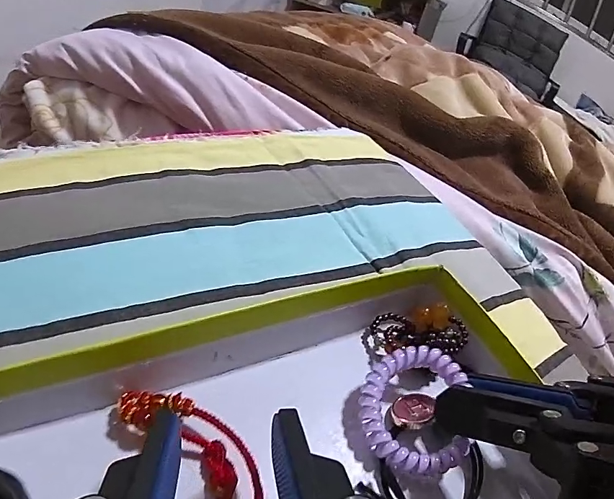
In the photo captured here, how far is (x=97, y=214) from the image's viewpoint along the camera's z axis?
0.22m

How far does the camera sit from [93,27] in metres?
0.52

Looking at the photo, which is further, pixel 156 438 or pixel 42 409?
pixel 42 409

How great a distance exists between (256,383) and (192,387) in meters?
0.03

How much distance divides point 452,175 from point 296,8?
2.01 m

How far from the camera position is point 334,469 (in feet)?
0.29

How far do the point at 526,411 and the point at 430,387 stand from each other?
0.200 feet

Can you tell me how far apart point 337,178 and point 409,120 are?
33.5cm

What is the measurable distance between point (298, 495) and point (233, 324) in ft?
0.27

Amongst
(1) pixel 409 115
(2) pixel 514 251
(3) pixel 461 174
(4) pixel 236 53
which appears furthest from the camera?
(1) pixel 409 115

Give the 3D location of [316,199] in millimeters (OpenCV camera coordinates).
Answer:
(6, -33, 291)

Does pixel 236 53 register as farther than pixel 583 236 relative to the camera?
No

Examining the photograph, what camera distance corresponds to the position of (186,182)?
0.867 ft

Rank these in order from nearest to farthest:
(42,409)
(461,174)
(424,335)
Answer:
(42,409)
(424,335)
(461,174)

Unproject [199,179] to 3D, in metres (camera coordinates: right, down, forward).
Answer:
(-0.066, -0.045, 0.270)

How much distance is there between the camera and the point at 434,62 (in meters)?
0.75

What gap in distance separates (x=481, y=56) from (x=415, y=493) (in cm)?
237.4

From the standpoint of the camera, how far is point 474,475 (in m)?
0.16

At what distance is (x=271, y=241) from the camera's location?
0.24 metres

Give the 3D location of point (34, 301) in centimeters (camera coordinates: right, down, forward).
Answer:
(-11.7, 2.0, 16.5)

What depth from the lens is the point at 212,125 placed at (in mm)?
447

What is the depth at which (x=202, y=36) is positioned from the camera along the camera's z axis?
1.668 ft

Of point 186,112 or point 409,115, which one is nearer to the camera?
point 186,112
